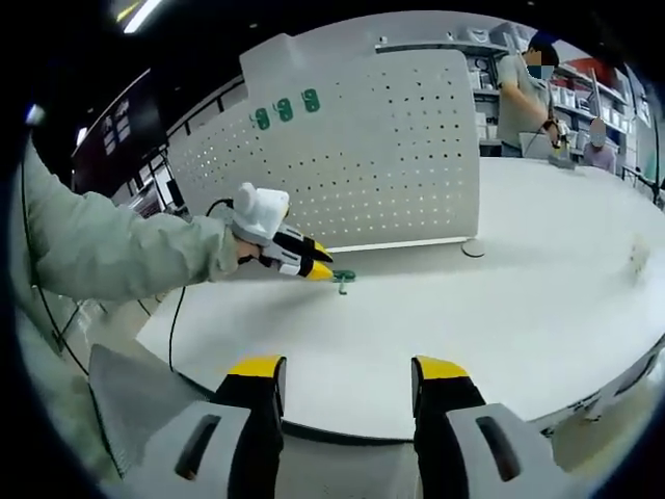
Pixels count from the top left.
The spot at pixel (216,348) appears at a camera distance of 0.318 m.
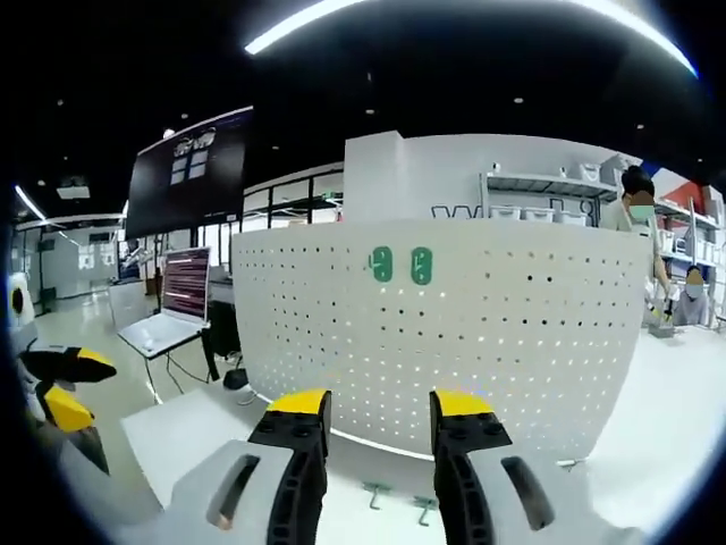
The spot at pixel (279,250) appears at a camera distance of 0.372 m.
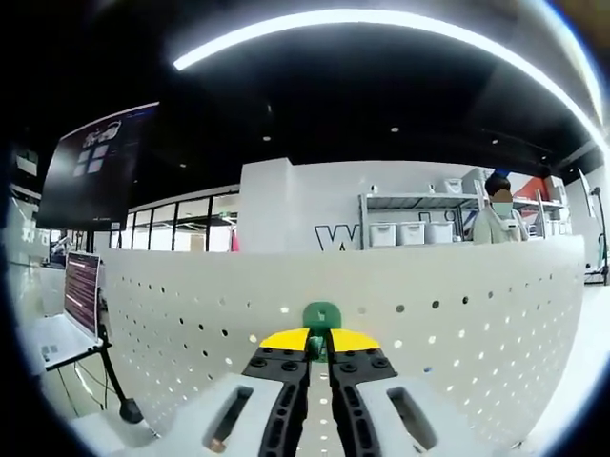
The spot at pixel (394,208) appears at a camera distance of 2.506 m.
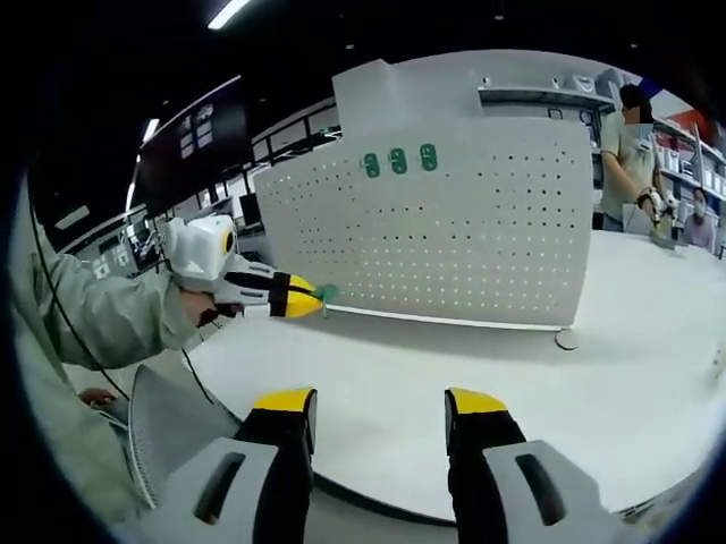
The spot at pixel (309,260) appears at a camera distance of 0.556 m.
